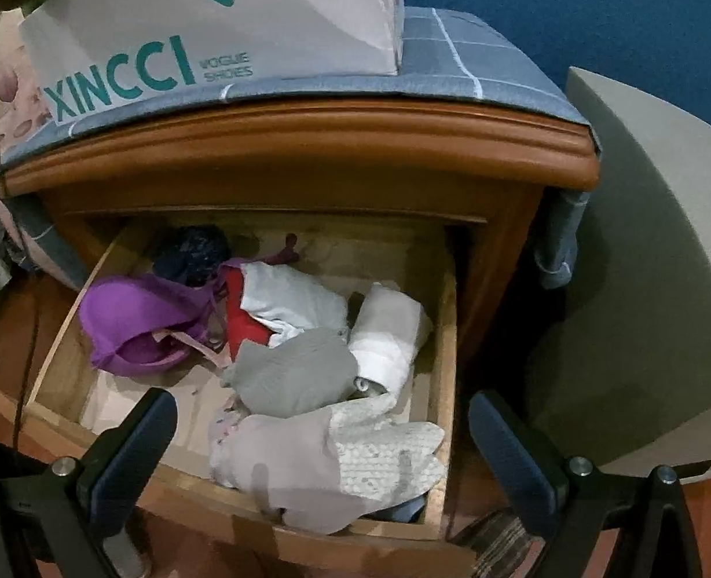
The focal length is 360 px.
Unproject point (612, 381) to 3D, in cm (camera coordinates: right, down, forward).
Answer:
(21.3, 7.5, 22.9)

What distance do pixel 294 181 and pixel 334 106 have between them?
0.065m

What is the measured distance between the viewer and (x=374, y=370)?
264 millimetres

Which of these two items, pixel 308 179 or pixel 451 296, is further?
pixel 451 296

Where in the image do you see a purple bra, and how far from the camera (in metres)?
(136, 323), 0.258 metres

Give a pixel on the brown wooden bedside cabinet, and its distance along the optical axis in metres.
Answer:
(304, 144), 0.158 metres

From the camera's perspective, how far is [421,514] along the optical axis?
186 millimetres

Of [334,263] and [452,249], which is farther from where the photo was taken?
[334,263]

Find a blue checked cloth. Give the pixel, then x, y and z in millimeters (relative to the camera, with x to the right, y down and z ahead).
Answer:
(473, 57), at (86, -159, 200)

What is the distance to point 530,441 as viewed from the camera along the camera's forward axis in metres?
0.079

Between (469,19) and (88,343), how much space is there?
56.4 cm

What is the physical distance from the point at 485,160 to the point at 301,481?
180 millimetres

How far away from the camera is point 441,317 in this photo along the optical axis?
0.881ft

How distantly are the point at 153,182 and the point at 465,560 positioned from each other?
11.62 inches

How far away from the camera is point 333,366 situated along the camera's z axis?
0.785 feet

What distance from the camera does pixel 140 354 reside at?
0.877ft

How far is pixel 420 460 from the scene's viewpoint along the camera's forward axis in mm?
186

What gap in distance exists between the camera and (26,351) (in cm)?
61.4

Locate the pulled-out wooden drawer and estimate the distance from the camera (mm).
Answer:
(282,531), 130 mm

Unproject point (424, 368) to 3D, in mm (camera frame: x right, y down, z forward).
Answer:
(61, 70, 304)

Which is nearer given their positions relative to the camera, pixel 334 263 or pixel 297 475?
pixel 297 475
